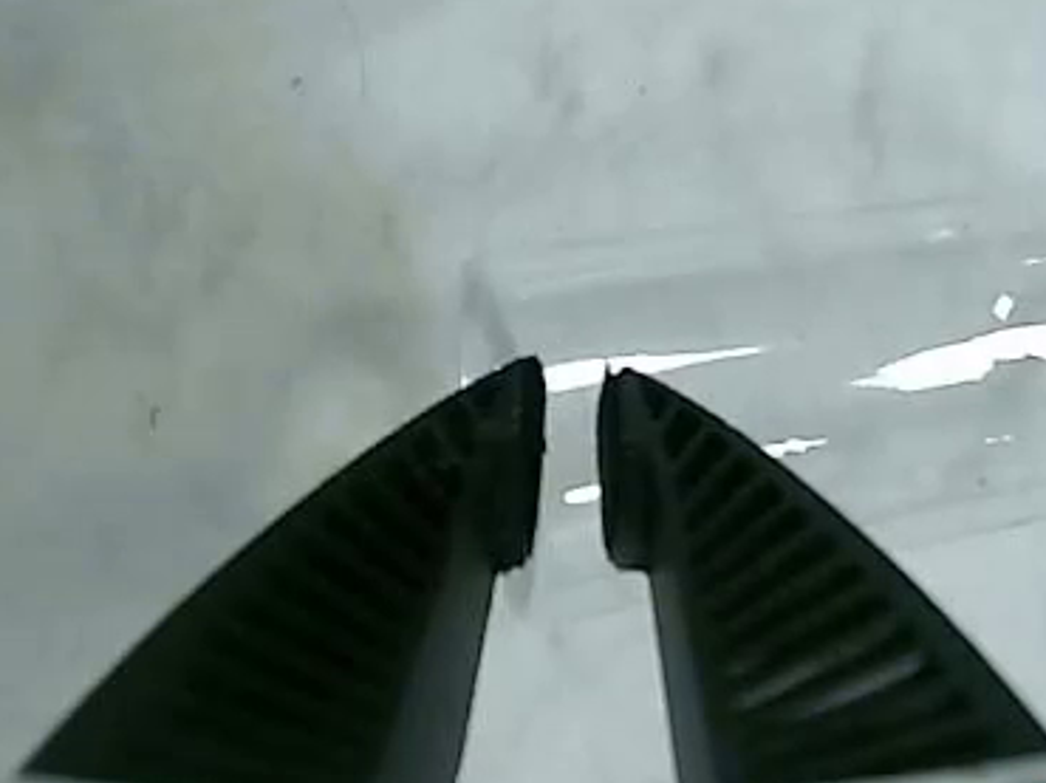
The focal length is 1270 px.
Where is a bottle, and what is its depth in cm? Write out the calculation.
Pixel: (973, 363)
Endpoints: (875, 210), (911, 539)
Size in the image = sqrt((911 - 875)^2 + (539 - 210)^2) = 331 px
Real size ≈ 5.5 cm
Depth = focal length * real size / size in the image = 1270 * 5.5 / 331 = 21.1 cm
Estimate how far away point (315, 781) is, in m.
0.085
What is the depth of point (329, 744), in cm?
8.8
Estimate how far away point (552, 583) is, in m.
0.189
